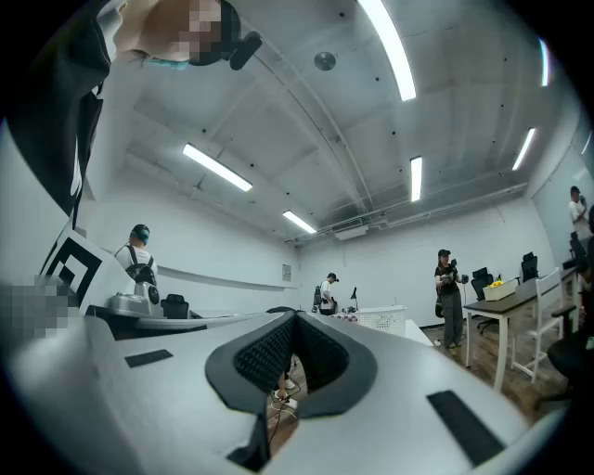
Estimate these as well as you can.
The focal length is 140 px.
> Guess how far the point at 402,280 is from the lens.
approx. 3.11 metres
> Guess how far the point at 243,288 is from the lens.
approx. 3.24 metres
> Guess how far the point at 367,153 is from the lens.
approx. 2.31 metres
